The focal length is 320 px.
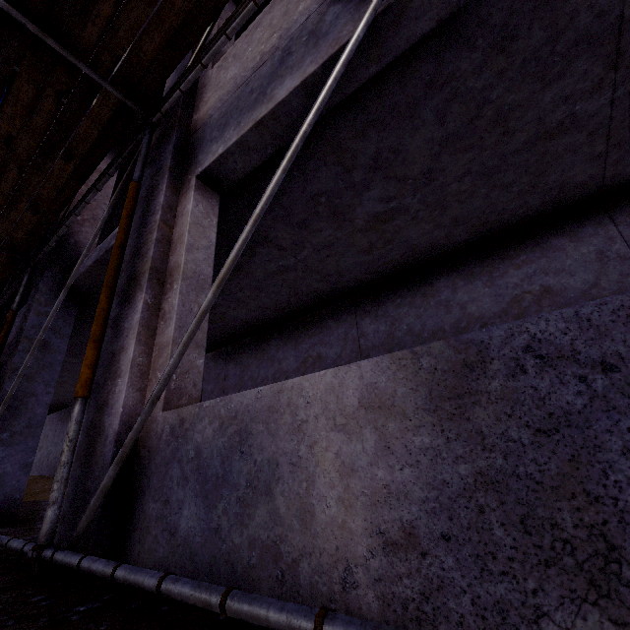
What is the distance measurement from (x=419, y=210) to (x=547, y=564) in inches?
164

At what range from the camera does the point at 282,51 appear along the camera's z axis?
2725 millimetres

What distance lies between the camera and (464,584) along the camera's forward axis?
2.88 ft

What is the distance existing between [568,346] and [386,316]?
5006mm

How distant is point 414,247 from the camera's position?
199 inches

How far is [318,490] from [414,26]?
9.22 feet

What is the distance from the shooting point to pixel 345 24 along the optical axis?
7.29ft

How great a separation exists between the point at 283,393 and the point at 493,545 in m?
0.94

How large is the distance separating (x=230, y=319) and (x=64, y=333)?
294cm

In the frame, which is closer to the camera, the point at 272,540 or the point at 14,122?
the point at 272,540

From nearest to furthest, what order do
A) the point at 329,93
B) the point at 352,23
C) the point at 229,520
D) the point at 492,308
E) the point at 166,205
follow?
the point at 229,520, the point at 329,93, the point at 352,23, the point at 166,205, the point at 492,308

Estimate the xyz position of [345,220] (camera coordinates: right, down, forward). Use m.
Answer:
(0.42, -1.32, 4.41)

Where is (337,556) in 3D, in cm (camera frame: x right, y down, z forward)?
(8, 85, 111)

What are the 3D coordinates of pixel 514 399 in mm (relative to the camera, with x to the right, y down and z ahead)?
(595, 251, 941)

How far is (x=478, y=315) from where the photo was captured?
489 centimetres

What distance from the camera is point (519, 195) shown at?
13.7 ft

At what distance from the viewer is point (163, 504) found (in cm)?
178

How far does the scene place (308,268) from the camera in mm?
5418

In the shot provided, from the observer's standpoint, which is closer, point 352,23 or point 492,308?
point 352,23

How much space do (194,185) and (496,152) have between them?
330 centimetres

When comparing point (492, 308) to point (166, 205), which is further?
point (492, 308)

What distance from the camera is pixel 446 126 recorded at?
3.24 meters

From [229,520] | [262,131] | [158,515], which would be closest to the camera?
[229,520]
